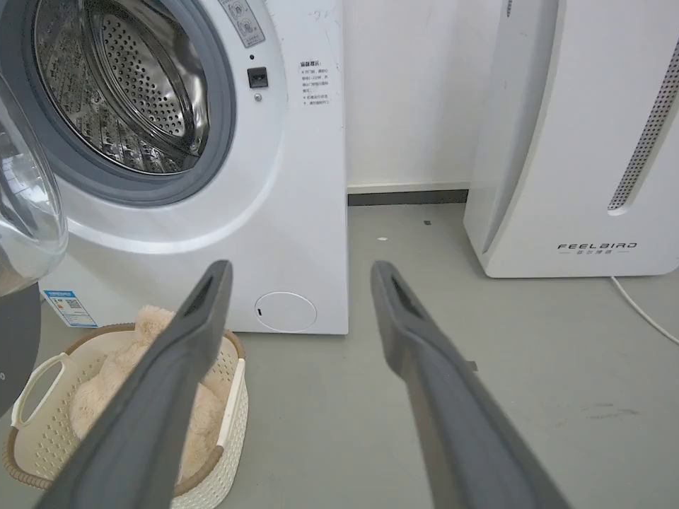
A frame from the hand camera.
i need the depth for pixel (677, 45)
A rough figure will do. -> Somewhere near 48 centimeters.
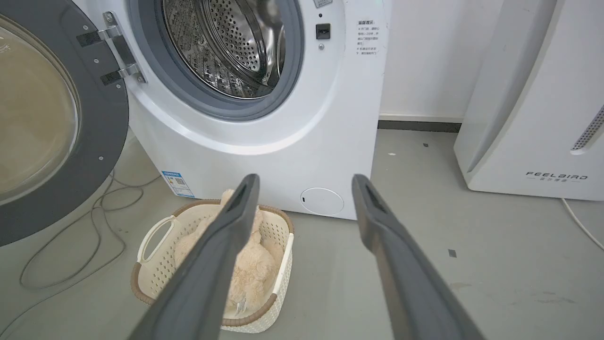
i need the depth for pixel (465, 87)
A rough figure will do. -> Somewhere near 79 centimeters.
